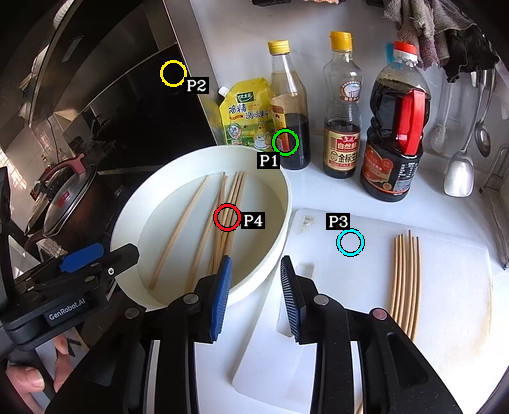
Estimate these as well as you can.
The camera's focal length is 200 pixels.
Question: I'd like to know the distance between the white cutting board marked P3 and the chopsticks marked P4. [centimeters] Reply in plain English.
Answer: Roughly 18.2 centimetres in a straight line.

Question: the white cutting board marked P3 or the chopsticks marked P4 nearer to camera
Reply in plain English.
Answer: The white cutting board is closest.

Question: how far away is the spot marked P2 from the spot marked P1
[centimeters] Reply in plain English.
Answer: roughly 25.1 centimetres

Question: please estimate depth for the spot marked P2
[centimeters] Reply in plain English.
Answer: That's 26.4 centimetres.

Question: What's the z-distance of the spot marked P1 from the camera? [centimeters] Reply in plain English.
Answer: Approximately 32.7 centimetres.

